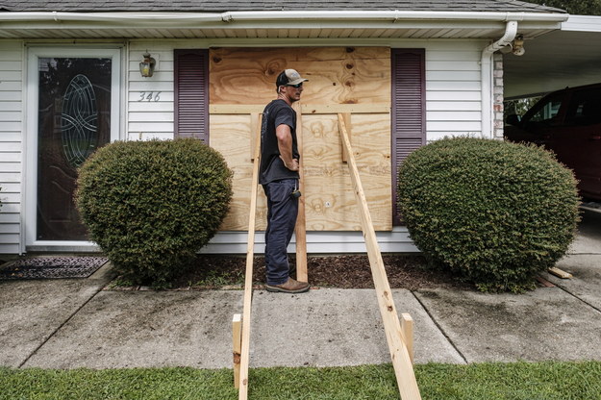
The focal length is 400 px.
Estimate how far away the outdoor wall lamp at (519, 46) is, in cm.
462.5
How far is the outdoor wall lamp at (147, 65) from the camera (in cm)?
464.1
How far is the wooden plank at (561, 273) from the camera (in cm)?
418.4
